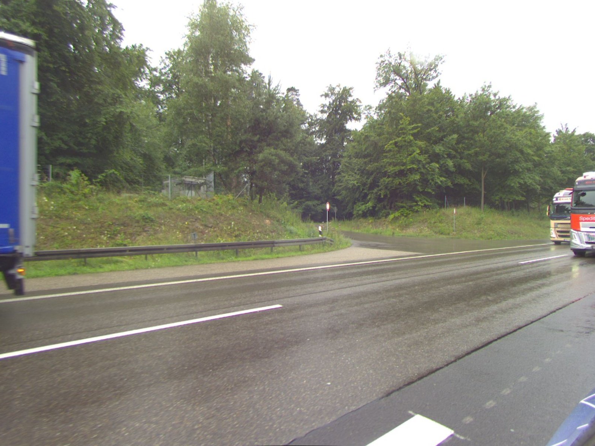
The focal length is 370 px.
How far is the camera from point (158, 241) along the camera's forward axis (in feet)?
49.9

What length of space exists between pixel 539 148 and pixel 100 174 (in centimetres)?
5148

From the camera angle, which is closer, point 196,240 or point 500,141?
point 196,240

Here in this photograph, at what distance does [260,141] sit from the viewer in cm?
2206

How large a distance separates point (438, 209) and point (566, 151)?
34.3 metres

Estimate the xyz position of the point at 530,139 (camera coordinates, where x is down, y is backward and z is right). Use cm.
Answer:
(-927, -4235, 2668)

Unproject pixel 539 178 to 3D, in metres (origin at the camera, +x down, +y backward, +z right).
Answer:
(-4.81, -41.14, 26.86)

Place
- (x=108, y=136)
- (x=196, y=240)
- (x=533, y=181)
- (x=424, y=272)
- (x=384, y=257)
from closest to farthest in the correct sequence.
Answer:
(x=424, y=272)
(x=384, y=257)
(x=196, y=240)
(x=108, y=136)
(x=533, y=181)

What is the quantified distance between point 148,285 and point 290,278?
348cm

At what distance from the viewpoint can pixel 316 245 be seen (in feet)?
65.6

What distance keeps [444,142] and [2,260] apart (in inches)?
1581

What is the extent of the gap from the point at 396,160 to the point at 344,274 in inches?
1175

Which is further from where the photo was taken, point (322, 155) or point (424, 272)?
point (322, 155)

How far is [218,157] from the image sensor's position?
22031 mm

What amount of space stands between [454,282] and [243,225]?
38.3ft

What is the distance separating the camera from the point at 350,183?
46595mm

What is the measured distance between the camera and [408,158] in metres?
36.8

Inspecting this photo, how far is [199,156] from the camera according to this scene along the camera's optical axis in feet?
71.3

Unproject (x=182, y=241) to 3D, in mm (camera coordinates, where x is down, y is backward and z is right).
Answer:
(747, -16041, -4993)

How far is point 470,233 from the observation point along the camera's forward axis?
3321cm

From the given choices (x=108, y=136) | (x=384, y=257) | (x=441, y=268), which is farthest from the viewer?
(x=108, y=136)

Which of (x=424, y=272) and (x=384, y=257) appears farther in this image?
(x=384, y=257)

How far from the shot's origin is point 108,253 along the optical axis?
12573 millimetres
